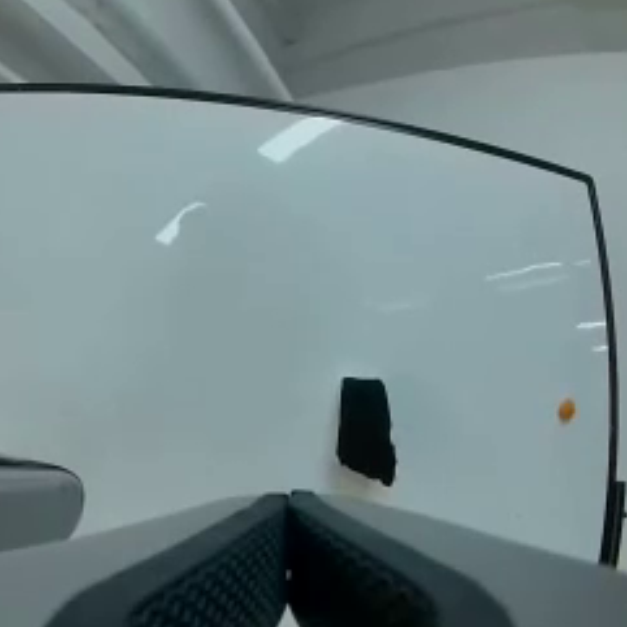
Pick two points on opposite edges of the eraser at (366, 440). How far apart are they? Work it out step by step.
Real span ≈ 12.4 cm
Opposite edges: (366, 378), (366, 477)
Span in the image = 477 − 378 = 99 px
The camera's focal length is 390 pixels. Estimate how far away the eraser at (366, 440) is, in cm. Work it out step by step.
Depth = focal length × real span / span in the image = 390 × 12.4 / 99 = 48.8 cm
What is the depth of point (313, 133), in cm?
63.0
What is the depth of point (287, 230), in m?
0.574
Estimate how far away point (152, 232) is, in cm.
54.5
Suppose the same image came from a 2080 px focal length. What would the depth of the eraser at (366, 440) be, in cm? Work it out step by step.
Depth = focal length × real span / span in the image = 2080 × 12.4 / 99 = 260.5 cm
